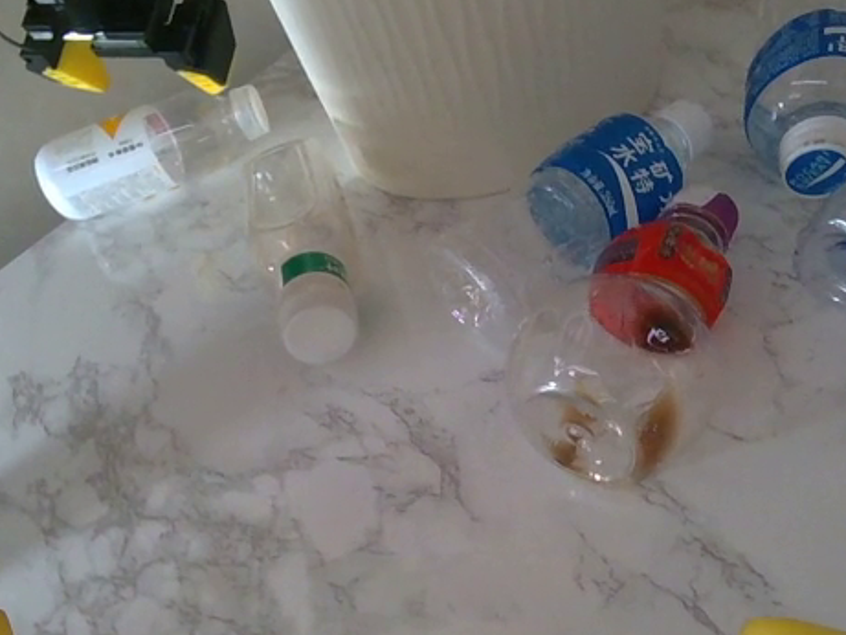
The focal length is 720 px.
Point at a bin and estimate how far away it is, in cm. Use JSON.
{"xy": [481, 37], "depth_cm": 37.1}
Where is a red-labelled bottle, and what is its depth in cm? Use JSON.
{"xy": [663, 278], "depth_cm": 28.3}
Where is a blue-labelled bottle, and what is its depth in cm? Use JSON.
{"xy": [619, 164], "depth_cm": 32.6}
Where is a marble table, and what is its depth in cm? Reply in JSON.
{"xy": [336, 553], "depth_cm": 31.0}
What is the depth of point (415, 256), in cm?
43.1
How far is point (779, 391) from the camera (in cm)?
28.9
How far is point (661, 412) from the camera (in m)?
0.298
